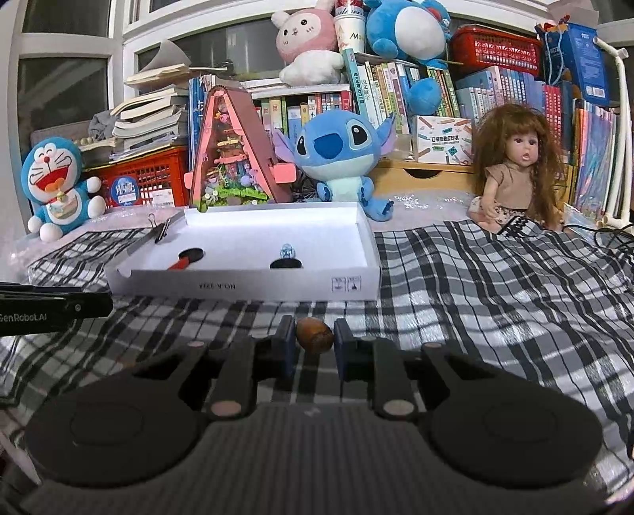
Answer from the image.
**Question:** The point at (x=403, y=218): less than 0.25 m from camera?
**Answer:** No.

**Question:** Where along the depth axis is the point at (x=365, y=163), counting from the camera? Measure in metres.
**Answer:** Roughly 0.460 m.

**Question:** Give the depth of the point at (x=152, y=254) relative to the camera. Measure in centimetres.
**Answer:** Roughly 37.3 cm.

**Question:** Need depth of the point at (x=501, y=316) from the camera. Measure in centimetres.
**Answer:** Roughly 22.8 cm.

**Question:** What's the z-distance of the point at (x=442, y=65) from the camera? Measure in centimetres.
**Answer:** Roughly 52.9 cm.

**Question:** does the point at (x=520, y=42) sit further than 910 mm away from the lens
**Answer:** No.

